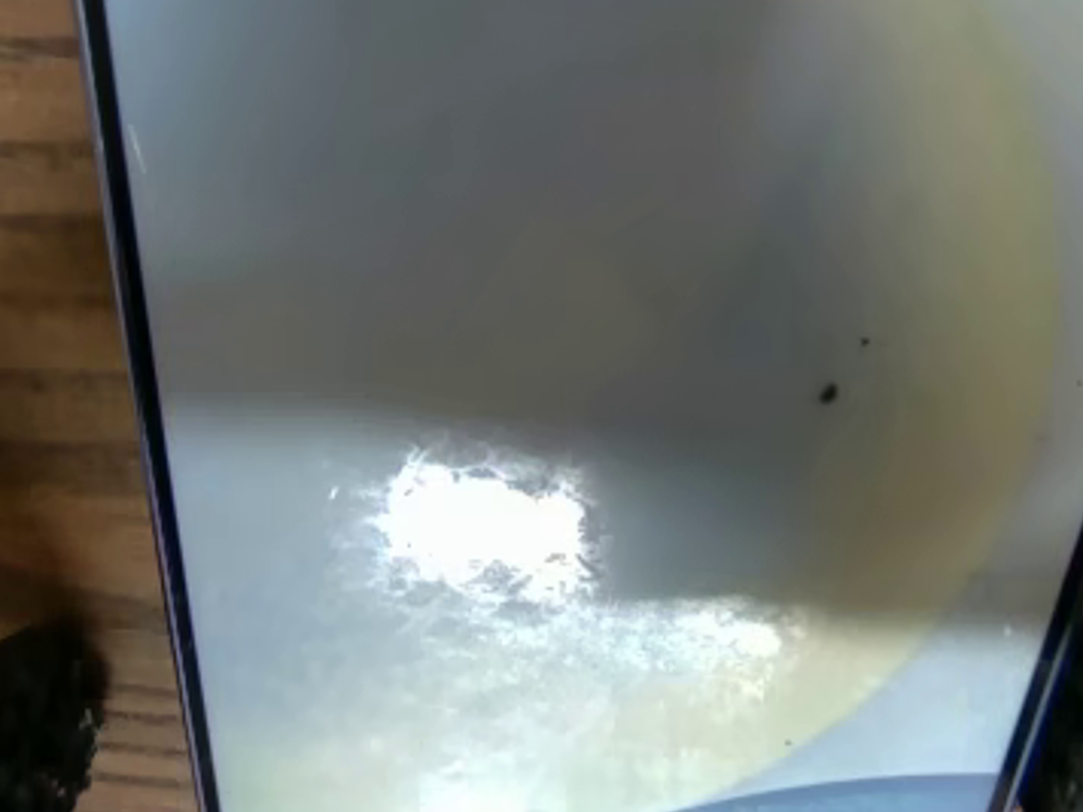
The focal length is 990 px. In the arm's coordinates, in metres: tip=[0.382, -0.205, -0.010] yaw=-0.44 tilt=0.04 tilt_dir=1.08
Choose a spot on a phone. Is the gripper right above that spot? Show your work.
Phone: at (670, 107)
Where the gripper would land: (557, 684)
Error right in the picture ≈ 0.008 m
Error up in the picture ≈ 0.056 m
Picture right, in the arm's axes = (cos(yaw), sin(yaw)) = (cos(-0.44), sin(-0.44)) = (0.905, -0.426)
Picture up, in the arm's axes = (-sin(yaw), cos(yaw)) = (0.426, 0.905)
Move = error right × picture right + error up × picture up = 0.008 × (0.905, -0.426) + 0.056 × (0.426, 0.905) = (0.031, 0.047) m
New position = tip + move = (0.382, -0.205) + (0.031, 0.047) = (0.413, -0.158) m
Distance to move = √(0.031² + 0.047²) = 0.056 m
Lined up (within 0.02 m)? 0.056 ≥ 0.02, so no
